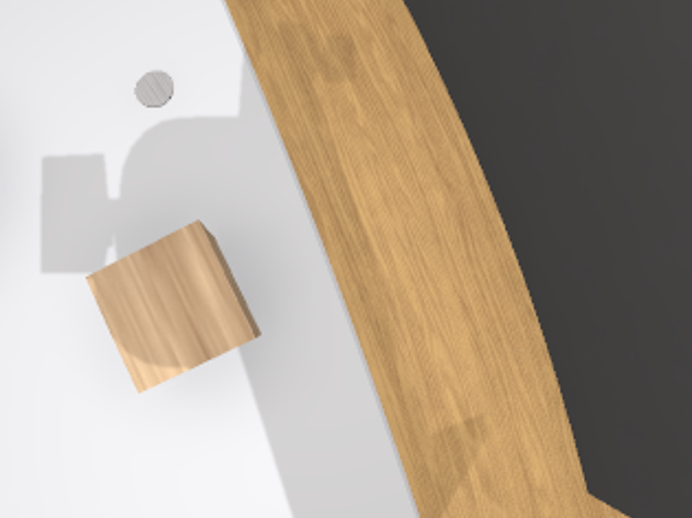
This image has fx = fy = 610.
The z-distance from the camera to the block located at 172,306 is 21.2 cm.
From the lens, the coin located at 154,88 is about 26.5 cm away.
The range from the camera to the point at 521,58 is 68.3 cm.
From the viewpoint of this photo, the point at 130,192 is 26.1 cm away.
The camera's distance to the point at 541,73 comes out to 65.5 cm.
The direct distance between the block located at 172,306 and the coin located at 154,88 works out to 11.3 cm.
